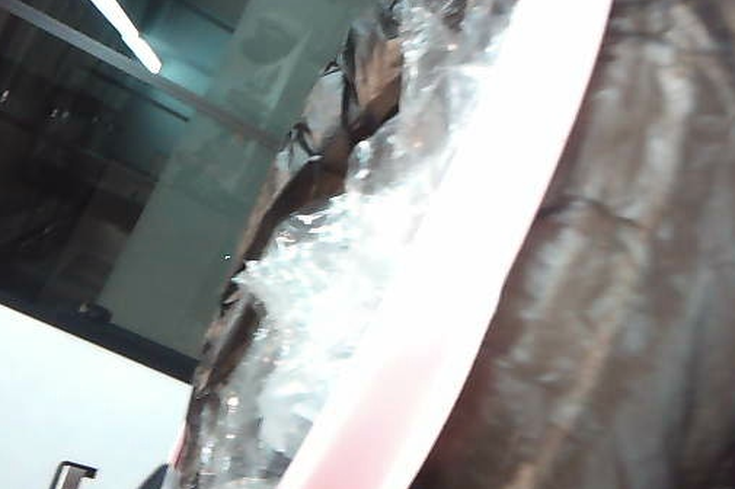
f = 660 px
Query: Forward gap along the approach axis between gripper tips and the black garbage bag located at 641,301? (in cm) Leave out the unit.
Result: 2.2
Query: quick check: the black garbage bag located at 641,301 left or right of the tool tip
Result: right
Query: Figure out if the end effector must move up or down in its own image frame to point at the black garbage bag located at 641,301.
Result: up
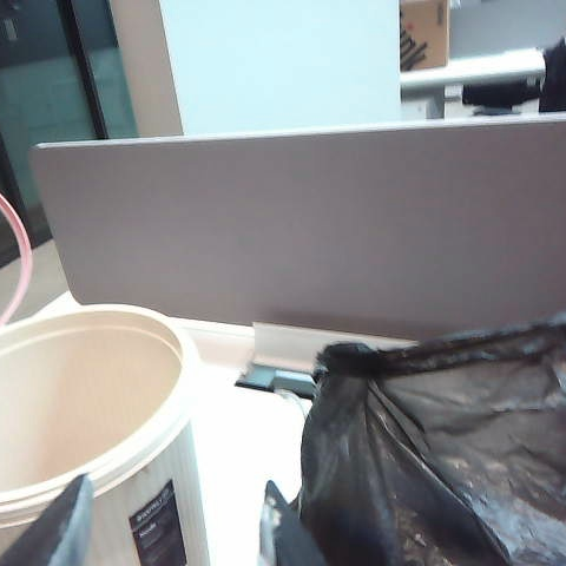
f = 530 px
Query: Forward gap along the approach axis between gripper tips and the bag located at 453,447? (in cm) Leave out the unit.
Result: 17.2
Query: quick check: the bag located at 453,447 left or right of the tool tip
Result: right
